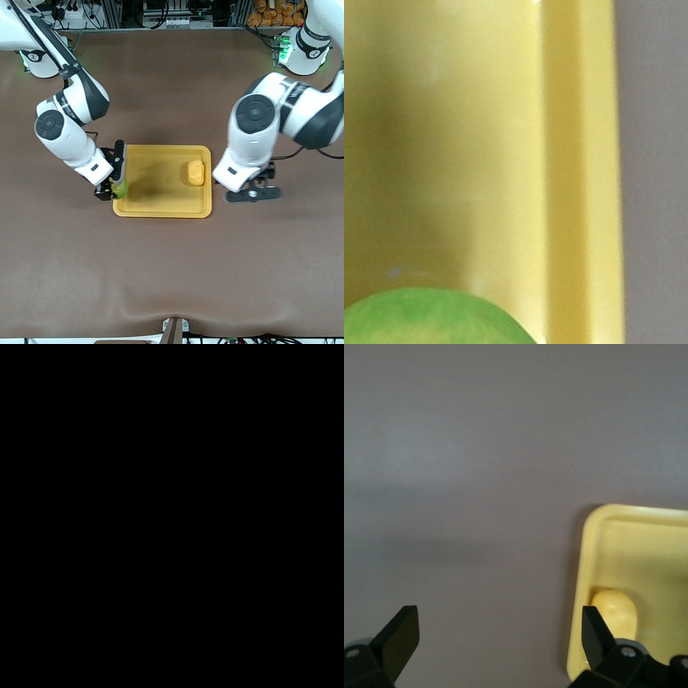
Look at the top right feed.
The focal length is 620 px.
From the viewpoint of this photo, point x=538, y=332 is 0.27m away.
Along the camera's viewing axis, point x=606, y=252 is 0.25m out.
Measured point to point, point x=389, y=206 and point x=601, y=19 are 0.12m apart.
